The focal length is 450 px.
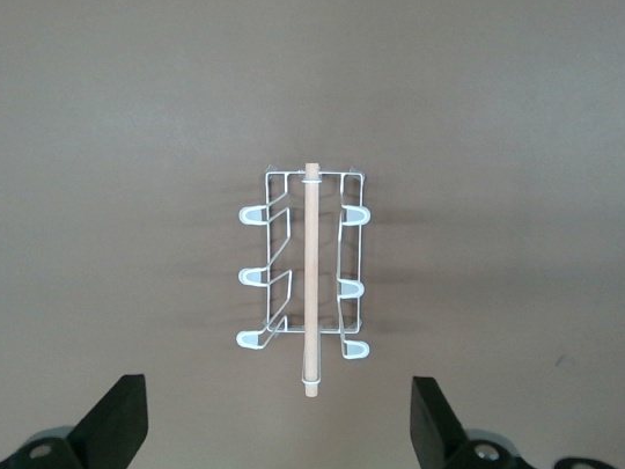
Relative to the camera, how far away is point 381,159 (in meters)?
0.614

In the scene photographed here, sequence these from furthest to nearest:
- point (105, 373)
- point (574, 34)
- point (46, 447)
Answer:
point (105, 373) > point (574, 34) > point (46, 447)

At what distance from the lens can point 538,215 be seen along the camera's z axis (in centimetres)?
62.1

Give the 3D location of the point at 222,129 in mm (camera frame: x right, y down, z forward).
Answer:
(-123, -144, 613)

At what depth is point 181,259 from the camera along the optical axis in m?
0.645

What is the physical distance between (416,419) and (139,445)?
9.3 centimetres

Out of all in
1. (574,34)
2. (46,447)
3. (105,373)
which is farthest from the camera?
(105,373)

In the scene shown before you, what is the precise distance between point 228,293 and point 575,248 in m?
0.495

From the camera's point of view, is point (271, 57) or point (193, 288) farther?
point (193, 288)

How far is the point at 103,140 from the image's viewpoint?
2.033ft

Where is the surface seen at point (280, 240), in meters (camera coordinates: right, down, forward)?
(-0.045, 0.008, 0.634)

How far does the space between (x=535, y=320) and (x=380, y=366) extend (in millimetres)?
232

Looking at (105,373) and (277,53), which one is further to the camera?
(105,373)

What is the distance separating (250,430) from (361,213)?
0.392m

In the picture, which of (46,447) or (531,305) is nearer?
(46,447)

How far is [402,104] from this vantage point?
60.2 centimetres

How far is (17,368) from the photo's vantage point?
67.9 cm

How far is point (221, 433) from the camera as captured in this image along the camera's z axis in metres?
0.688

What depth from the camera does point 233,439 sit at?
0.689 m

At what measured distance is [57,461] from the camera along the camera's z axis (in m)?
0.100

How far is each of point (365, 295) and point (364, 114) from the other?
254mm

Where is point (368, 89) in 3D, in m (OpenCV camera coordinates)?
(0.075, -0.194, 0.600)

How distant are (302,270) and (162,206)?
0.218 m
